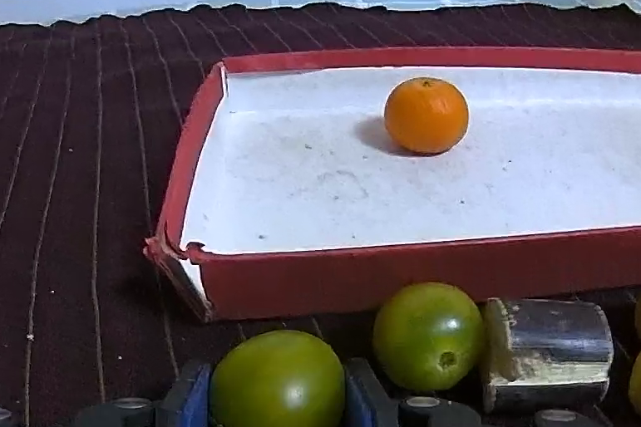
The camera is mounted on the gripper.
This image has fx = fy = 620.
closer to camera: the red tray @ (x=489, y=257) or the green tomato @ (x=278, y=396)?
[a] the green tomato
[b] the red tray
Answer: [a] the green tomato
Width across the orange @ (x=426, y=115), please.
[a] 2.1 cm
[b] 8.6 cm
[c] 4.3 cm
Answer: [c] 4.3 cm
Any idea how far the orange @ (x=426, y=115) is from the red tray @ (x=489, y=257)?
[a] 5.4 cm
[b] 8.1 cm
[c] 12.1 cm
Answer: [c] 12.1 cm
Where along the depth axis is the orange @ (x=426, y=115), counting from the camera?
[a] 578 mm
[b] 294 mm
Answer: [b] 294 mm
